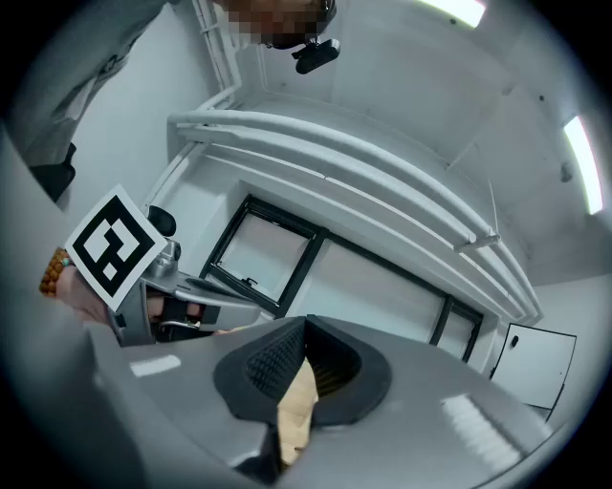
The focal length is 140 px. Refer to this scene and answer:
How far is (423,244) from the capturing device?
1075 millimetres

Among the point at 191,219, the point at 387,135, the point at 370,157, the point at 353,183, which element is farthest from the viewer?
the point at 387,135

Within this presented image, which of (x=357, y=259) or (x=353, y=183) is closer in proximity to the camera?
(x=353, y=183)

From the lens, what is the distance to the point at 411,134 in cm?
122.7

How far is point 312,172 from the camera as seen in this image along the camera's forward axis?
40.95 inches

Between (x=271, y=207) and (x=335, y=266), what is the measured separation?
870mm

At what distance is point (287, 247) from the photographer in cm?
137.2

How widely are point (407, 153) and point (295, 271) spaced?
1775 millimetres

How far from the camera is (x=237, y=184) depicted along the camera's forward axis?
1.20m

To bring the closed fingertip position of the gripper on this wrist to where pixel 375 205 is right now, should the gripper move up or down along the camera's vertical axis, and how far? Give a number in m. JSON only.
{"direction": "up", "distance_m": 0.353}

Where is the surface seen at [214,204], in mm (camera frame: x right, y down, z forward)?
(-814, -350, 1127)

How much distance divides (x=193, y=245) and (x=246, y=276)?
559 millimetres

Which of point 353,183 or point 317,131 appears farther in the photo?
point 353,183

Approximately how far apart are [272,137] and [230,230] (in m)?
0.95

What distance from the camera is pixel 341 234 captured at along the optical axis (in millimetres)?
1282

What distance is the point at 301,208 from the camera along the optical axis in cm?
118.6

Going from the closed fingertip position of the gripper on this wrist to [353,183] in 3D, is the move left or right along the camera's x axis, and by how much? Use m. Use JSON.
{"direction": "right", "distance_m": 0.322}

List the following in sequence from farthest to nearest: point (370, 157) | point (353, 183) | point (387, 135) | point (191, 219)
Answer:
point (387, 135), point (191, 219), point (353, 183), point (370, 157)

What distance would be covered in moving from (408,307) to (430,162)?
1.67 metres

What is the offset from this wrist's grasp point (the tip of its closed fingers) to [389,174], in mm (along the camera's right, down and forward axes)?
(468, -441, 578)

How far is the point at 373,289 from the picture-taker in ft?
4.29

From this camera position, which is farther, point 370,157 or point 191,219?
point 191,219

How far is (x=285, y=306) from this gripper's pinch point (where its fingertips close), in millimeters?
1190

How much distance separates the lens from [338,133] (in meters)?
0.66

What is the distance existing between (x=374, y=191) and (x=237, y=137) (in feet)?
3.56

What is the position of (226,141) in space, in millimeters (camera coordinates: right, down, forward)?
(-681, -872, 975)

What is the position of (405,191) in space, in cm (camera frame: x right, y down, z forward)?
(63.8, -33.8, 78.3)
